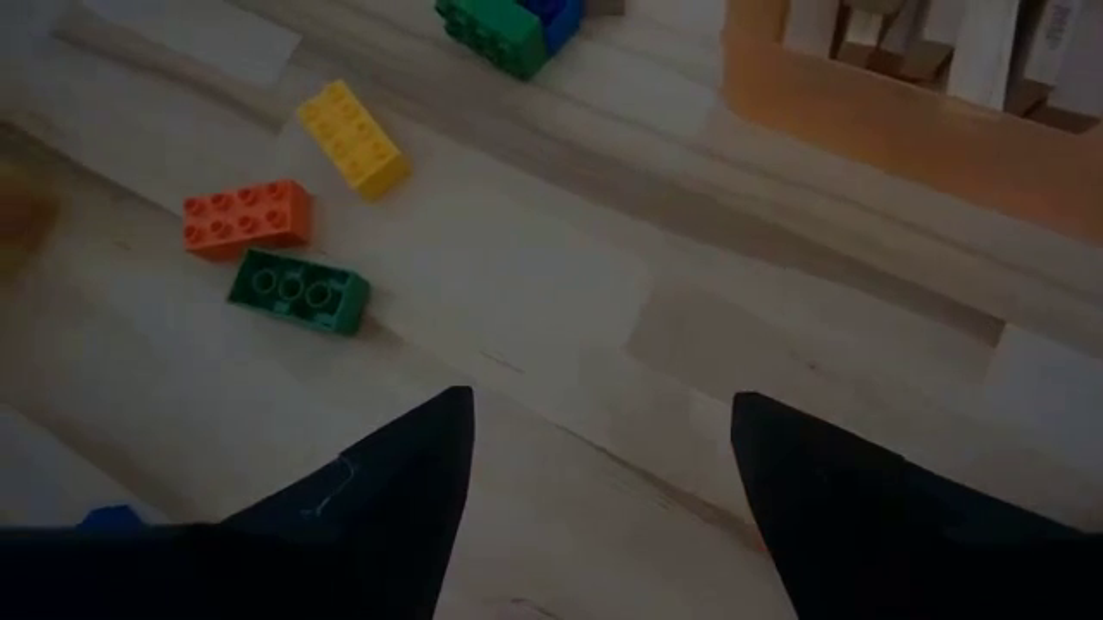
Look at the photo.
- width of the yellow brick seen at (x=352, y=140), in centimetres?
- About 3.3 centimetres, judging by the image.
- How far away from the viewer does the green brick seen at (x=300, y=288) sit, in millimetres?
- Roughly 286 millimetres from the viewpoint.
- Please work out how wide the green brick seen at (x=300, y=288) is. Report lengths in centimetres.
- I'd estimate 3.2 centimetres.
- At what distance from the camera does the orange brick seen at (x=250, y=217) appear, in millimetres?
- It's about 297 millimetres away.
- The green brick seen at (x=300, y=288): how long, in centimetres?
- 7.0 centimetres.
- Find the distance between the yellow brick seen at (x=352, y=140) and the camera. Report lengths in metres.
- Roughly 0.304 metres from the viewpoint.
